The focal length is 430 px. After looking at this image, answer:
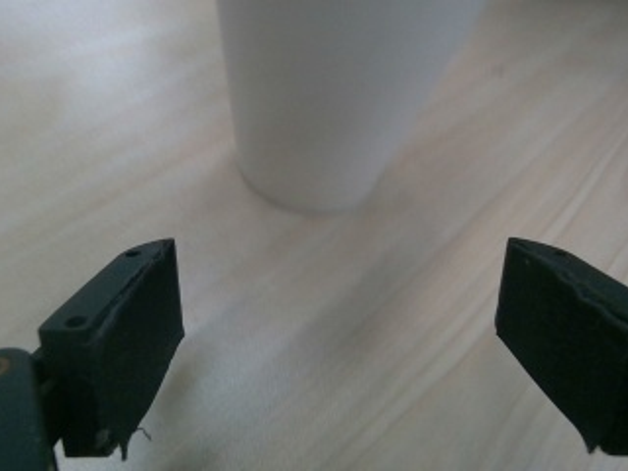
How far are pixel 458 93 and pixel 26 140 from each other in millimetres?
181

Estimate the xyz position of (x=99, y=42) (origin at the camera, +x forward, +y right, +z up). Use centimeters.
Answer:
(18.2, -9.5, 8.5)

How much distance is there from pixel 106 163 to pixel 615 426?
0.154m

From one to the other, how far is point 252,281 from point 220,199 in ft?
0.110

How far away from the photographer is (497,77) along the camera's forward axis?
0.211 m

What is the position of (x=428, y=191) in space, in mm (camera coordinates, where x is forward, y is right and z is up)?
(165, 44, 17)

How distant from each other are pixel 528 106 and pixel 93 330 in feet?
0.679

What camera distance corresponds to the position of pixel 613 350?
0.218 ft

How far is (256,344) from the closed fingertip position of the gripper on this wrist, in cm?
3.7

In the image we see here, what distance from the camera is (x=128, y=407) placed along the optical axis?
0.231 ft

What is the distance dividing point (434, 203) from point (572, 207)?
5.7 cm

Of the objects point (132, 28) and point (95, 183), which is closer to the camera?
point (95, 183)

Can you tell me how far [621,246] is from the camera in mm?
164

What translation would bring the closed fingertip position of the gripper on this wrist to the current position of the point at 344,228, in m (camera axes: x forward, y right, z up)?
(0.040, 0.005, 0.009)

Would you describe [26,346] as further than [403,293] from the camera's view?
No

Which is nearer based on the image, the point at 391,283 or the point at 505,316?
the point at 505,316

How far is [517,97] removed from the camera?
20.5 cm

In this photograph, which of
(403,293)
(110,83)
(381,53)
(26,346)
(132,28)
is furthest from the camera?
(132,28)

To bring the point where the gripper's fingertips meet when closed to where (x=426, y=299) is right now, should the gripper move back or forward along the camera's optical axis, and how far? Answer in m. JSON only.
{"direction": "forward", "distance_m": 0.029}

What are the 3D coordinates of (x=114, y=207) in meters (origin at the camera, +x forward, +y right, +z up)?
(0.140, -0.067, 0.010)

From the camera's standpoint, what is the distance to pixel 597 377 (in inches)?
2.74

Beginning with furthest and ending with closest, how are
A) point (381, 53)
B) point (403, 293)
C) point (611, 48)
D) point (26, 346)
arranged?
1. point (611, 48)
2. point (403, 293)
3. point (26, 346)
4. point (381, 53)

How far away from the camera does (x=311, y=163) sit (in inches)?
5.08

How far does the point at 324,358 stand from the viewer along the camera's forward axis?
0.127 meters

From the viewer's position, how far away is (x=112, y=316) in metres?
0.066

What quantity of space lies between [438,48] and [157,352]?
0.090 metres

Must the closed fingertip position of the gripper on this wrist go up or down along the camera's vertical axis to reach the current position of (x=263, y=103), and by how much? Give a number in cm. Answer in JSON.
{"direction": "up", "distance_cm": 4.2}
